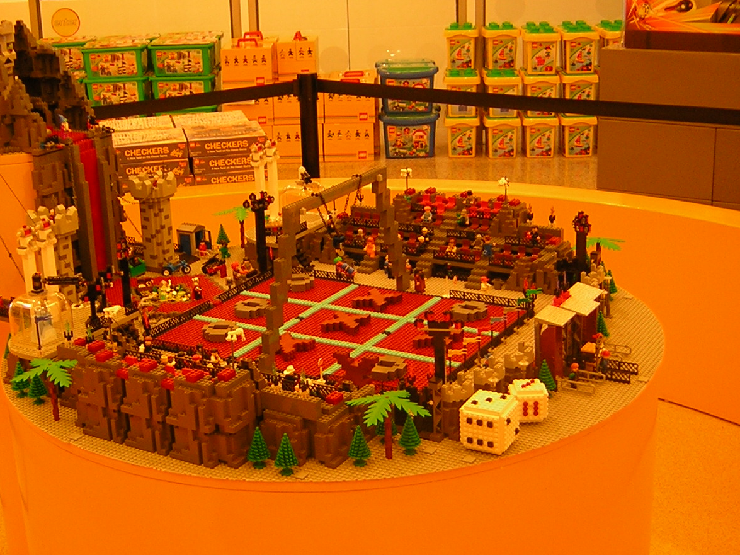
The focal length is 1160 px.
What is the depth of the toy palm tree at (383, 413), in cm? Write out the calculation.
Edges: (350, 400), (392, 457)
True size ≈ 10.3 cm
Size in the image = sqrt((392 - 350)^2 + (457 - 400)^2) = 71 px
Depth = focal length * true size / size in the image = 1160 * 10.3 / 71 = 168.3 cm
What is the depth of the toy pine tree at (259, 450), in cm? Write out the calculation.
Edges: (259, 427), (249, 462)
True size ≈ 5.2 cm
Size in the image = sqrt((259 - 249)^2 + (462 - 427)^2) = 36 px
Depth = focal length * true size / size in the image = 1160 * 5.2 / 36 = 167.6 cm
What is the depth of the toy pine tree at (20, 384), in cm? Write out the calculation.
Edges: (18, 361), (18, 397)
True size ≈ 6.3 cm
Size in the image = 397 - 361 = 36 px
Depth = focal length * true size / size in the image = 1160 * 6.3 / 36 = 203.0 cm
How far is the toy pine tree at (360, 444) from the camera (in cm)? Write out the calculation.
Edges: (356, 425), (361, 466)
True size ≈ 5.9 cm
Size in the image = sqrt((361 - 356)^2 + (466 - 425)^2) = 41 px
Depth = focal length * true size / size in the image = 1160 * 5.9 / 41 = 166.9 cm
